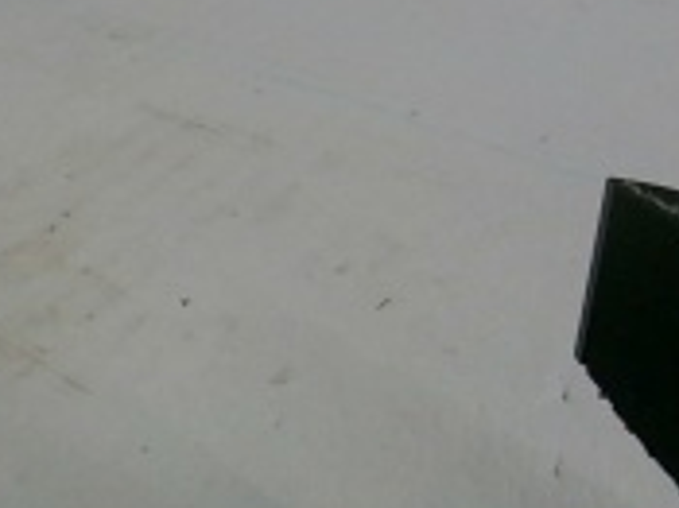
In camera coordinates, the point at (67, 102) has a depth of 261 mm.
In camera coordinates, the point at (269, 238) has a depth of 210 mm.
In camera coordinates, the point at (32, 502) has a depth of 144 mm.
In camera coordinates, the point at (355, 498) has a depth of 151 mm.
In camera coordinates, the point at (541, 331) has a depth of 188 mm.
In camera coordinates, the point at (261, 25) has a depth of 310 mm.
